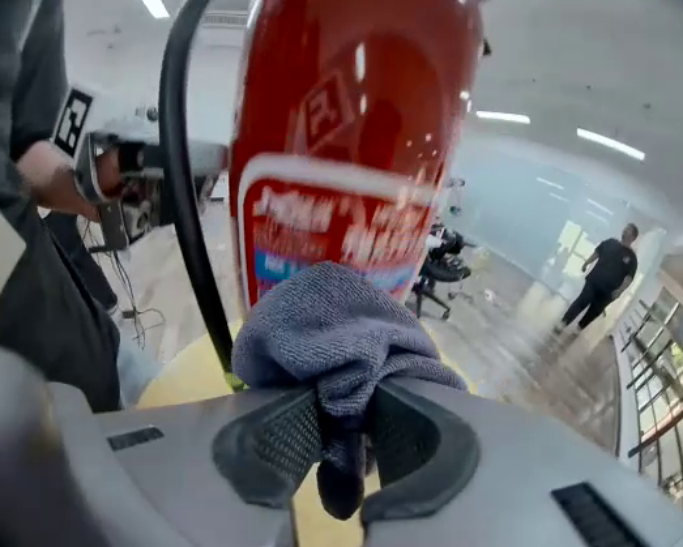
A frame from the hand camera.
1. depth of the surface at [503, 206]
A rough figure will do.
roughly 3.8 m
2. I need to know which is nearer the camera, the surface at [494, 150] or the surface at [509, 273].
the surface at [509, 273]
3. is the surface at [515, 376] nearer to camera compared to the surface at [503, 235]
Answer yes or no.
yes
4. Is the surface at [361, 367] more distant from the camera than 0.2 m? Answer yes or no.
no
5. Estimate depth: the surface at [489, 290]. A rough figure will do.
roughly 2.3 m
